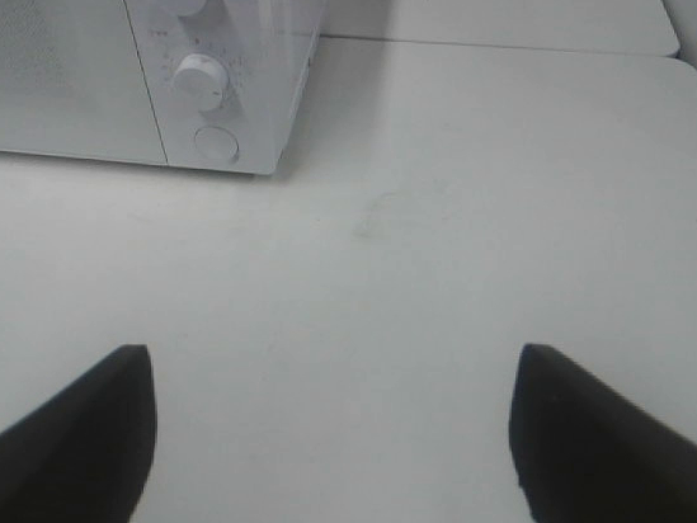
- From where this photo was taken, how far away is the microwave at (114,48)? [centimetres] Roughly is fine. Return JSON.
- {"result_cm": 45}
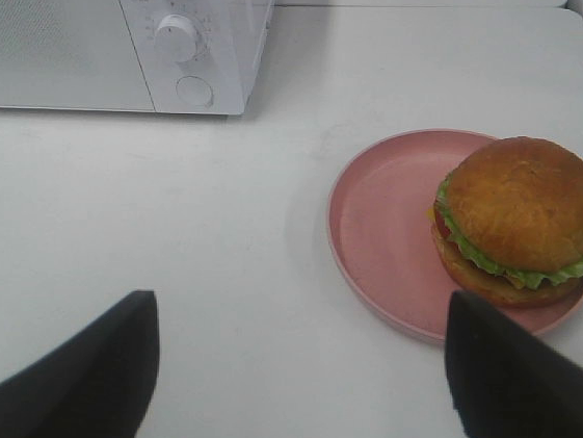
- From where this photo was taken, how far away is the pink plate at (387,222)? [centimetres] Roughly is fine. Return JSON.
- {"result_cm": 44}
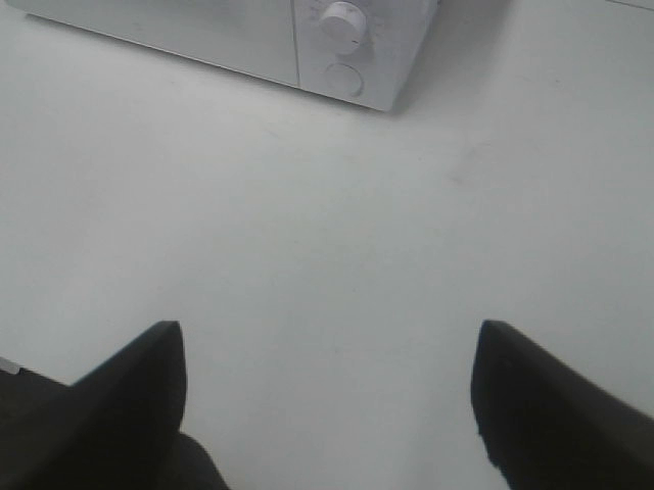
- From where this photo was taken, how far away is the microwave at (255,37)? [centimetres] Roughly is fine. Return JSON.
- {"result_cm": 46}
